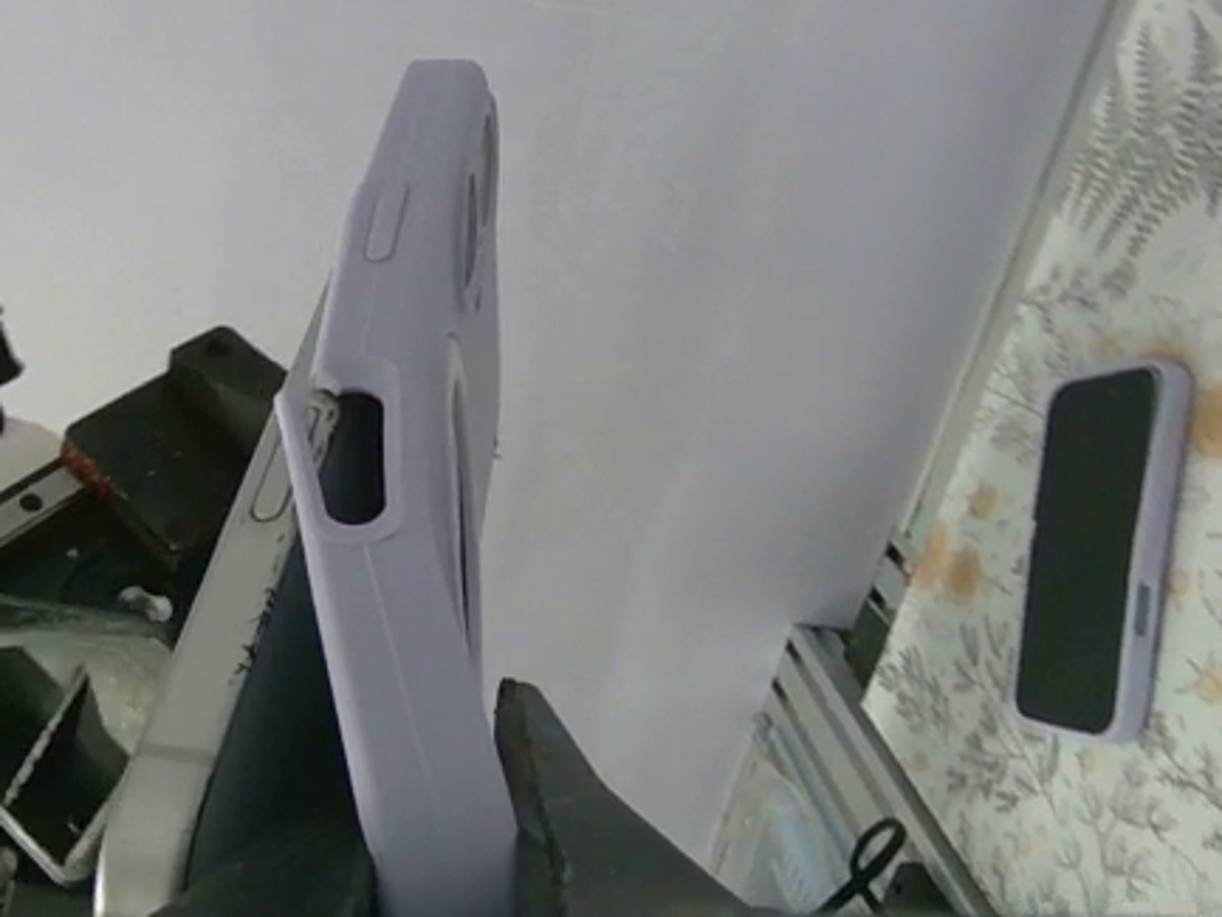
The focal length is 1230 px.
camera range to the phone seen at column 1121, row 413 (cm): 48
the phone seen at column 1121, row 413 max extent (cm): 15
